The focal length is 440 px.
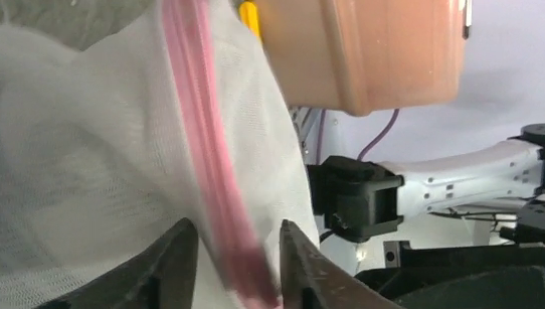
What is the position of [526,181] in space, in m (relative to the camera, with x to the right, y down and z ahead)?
(0.299, 0.033, 0.520)

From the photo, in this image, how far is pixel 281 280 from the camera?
0.477 ft

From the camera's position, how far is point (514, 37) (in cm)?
62.0

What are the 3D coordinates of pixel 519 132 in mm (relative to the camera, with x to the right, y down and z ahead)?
(392, -34, 704)

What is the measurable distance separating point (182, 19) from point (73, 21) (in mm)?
174

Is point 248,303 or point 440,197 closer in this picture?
point 248,303

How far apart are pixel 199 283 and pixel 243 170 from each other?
41mm

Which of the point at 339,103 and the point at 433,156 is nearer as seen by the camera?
the point at 339,103

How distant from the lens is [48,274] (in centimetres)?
16.0

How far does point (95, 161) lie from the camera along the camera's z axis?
150 millimetres

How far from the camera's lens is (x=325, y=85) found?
0.496 metres

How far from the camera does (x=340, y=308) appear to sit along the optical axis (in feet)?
0.243

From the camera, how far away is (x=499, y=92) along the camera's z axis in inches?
26.59

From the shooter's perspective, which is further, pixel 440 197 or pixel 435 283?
pixel 440 197

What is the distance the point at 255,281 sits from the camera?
0.140 meters

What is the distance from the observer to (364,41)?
0.452 metres

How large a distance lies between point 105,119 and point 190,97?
0.107 feet

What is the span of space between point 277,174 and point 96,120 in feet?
0.213

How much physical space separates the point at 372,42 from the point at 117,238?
368mm

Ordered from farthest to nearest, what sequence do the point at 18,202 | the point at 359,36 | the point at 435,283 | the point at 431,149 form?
1. the point at 431,149
2. the point at 359,36
3. the point at 435,283
4. the point at 18,202

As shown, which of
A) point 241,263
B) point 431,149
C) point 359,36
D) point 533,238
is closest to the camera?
point 241,263

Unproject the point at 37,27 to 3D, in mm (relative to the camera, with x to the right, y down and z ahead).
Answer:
(-136, -73, 248)

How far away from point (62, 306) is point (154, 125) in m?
0.071
